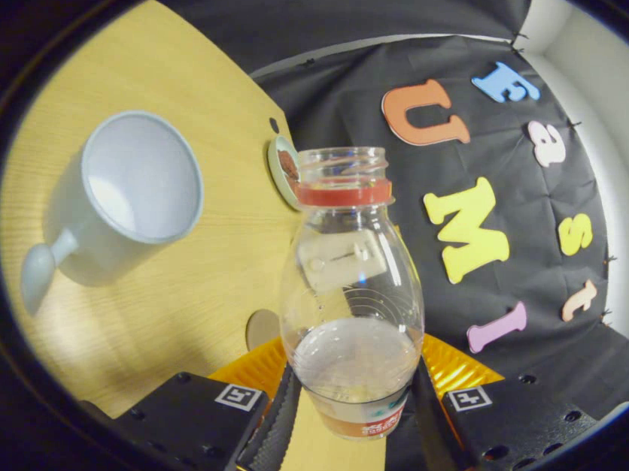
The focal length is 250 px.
Along the viewing direction, how far away is the coaster seen at 283,171? Reply in plain English.

Approximately 583 millimetres.

Tell me the distance from the viewpoint to the surface at 181,321. Reply in plain English.

Roughly 230 millimetres from the viewpoint.

Compare the depth of the bottle seen at 353,289 and the surface at 264,255; which is closer to the camera? Reply in plain English.

It's the bottle seen at 353,289.

